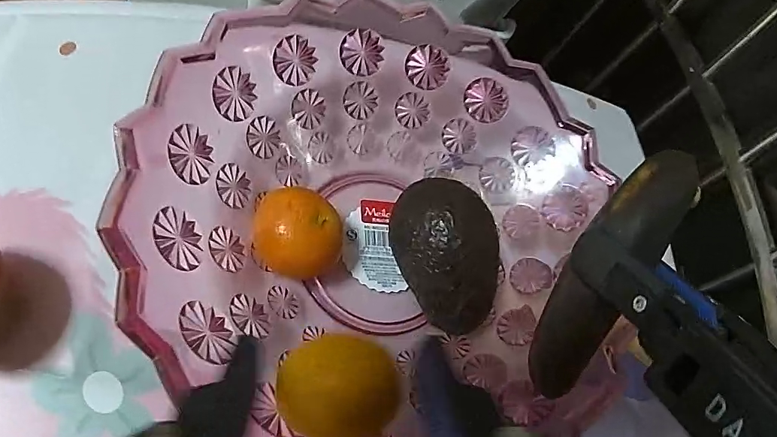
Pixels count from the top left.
**Question:** If the arm slides the orange fruit at x=298, y=227 to the left in the image, does that move it toward or away from the dark avocado?
**Answer:** Away from

**Question:** A box must be placed so both the orange fruit at x=298, y=227 and the dark avocado are to its left in the image. Which one should it sit just beside, the orange fruit at x=298, y=227 or the dark avocado?
**Answer:** The dark avocado

